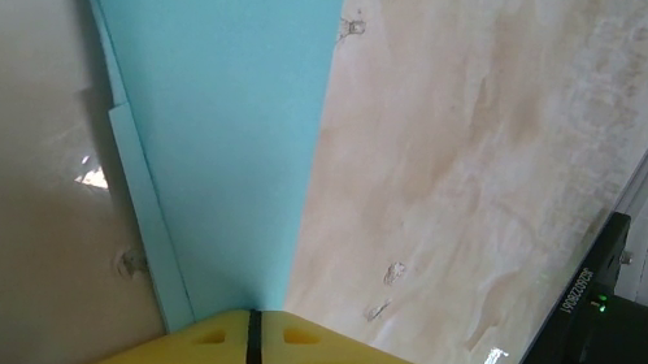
Right now, the paper at column 220, row 27 is 5.7cm from the gripper tips.
